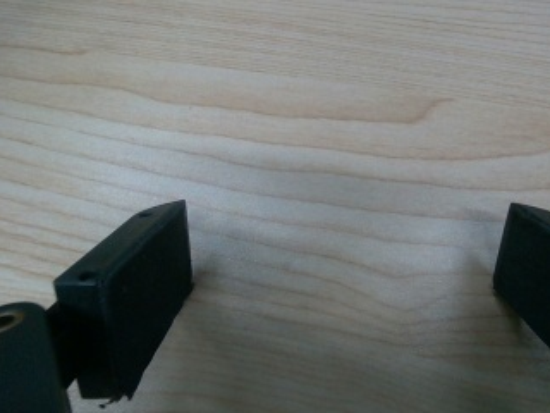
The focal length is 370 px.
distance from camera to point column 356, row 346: 9.2 centimetres
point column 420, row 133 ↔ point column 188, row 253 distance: 8.2 centimetres
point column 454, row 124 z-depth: 12.0 centimetres
